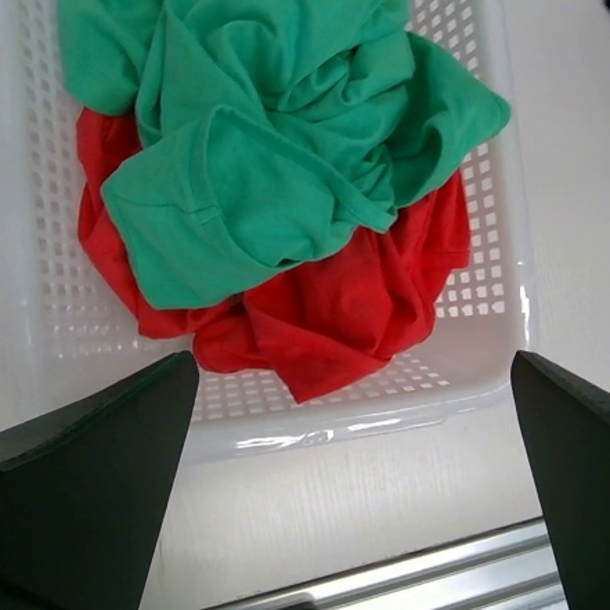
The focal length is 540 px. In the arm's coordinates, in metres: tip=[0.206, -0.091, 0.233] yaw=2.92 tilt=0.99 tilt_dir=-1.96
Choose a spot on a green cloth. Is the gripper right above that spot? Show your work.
Green cloth: at (298, 118)
Spot straight below the gripper: (289, 353)
Offset right in the image ~ -0.001 m
Offset up in the image ~ 0.117 m
Image right, in the arm's axes = (cos(yaw), sin(yaw)) = (cos(2.92), sin(2.92)) = (-0.976, 0.220)
Image up, in the arm's axes = (-sin(yaw), cos(yaw)) = (-0.220, -0.976)
Move = offset right * image right + offset up * image up = -0.001 * (-0.976, 0.220) + 0.117 * (-0.220, -0.976) = (-0.025, -0.114) m
New position = tip + move = (0.206, -0.091) + (-0.025, -0.114) = (0.181, -0.205) m
Length of the move = sqrt((-0.025)**2 + (-0.114)**2) = 0.117 m
Lined up (within 0.02 m)? 0.117 >= 0.02, so no
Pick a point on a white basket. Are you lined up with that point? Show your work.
White basket: at (65, 342)
Spot straight below the gripper: (289, 353)
Offset right in the image ~ -0.114 m
Offset up in the image ~ 0.006 m
Image right, in the arm's axes = (cos(yaw), sin(yaw)) = (cos(2.92), sin(2.92)) = (-0.976, 0.220)
Image up, in the arm's axes = (-sin(yaw), cos(yaw)) = (-0.220, -0.976)
Move = offset right * image right + offset up * image up = -0.114 * (-0.976, 0.220) + 0.006 * (-0.220, -0.976) = (0.110, -0.031) m
New position = tip + move = (0.206, -0.091) + (0.110, -0.031) = (0.316, -0.122) m
Length of the move = sqrt(0.110**2 + (-0.031)**2) = 0.114 m
Lined up (within 0.02 m)? 0.114 >= 0.02, so no
